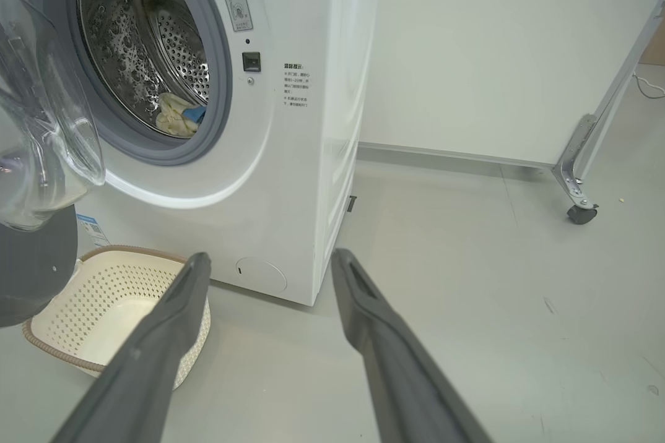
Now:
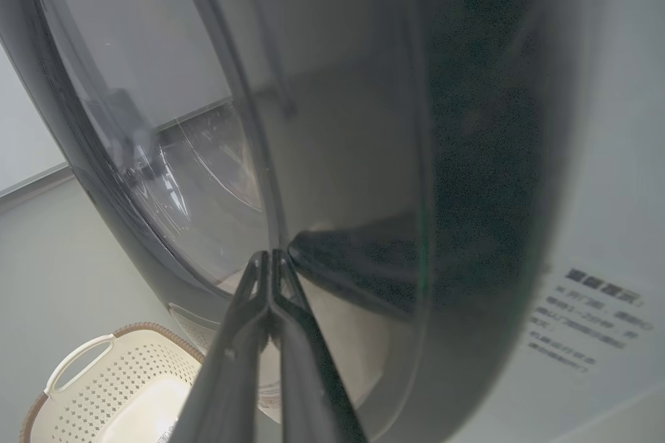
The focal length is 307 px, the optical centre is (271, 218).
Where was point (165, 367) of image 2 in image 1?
[130, 288]
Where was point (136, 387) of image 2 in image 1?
[107, 305]
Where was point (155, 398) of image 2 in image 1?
[125, 310]
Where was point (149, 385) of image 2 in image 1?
[118, 303]
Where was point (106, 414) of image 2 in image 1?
[87, 329]
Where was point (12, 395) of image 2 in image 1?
out of view
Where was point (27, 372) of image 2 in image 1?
out of view
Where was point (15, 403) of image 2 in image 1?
out of view
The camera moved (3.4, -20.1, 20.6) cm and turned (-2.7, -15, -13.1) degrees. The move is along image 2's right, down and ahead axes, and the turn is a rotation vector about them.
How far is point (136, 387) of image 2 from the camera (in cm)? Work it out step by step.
Same point in image 1: (107, 305)
Lens distortion: small
Without the rotation = (107, 305) rotated by (2.7, 15, 13.1) degrees = (188, 255)
Parallax in y = 255 - 387 = -132 px
Pixels from centre = 255 - 218 = 37 px
Depth = (focal length * move down - pixels from centre * move ahead) / parallax = (307 * (-20.1) - 37 * 20.6) / (-132) = (-6170.7 - 762.2) / (-132) = -6932.9 / (-132) = 52.5 cm
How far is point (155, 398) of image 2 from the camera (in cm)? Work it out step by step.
Same point in image 1: (125, 310)
Lens distortion: small
Without the rotation = (125, 310) rotated by (2.7, 15, 13.1) degrees = (202, 264)
Parallax in y = 264 - 398 = -134 px
Pixels from centre = 264 - 218 = 46 px
Depth = (focal length * move down - pixels from centre * move ahead) / parallax = (307 * (-20.1) - 46 * 20.6) / (-134) = (-6170.7 - 947.6) / (-134) = -7118.3 / (-134) = 53.1 cm
